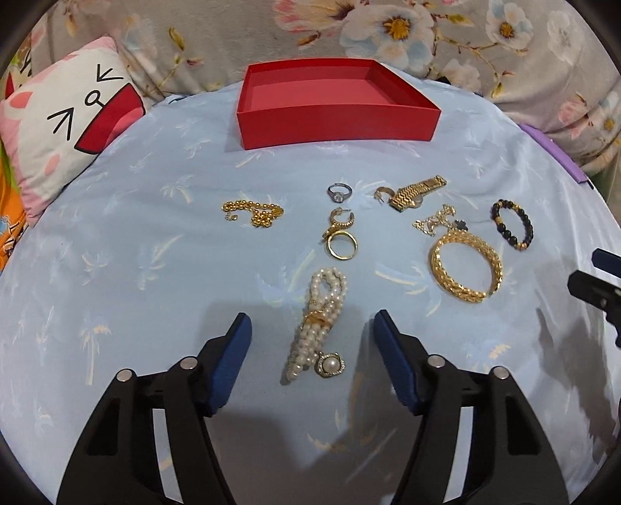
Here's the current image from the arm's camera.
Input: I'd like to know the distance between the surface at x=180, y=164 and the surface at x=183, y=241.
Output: 5.3 inches
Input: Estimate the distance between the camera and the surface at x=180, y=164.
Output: 9.3 inches
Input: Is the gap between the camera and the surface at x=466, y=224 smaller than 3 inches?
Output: no
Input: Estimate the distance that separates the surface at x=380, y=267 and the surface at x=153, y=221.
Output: 7.5 inches
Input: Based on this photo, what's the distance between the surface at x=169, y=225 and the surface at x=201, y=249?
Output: 1.9 inches
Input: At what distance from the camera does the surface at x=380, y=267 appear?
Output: 5.8 inches
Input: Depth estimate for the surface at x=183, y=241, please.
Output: 6.4 inches
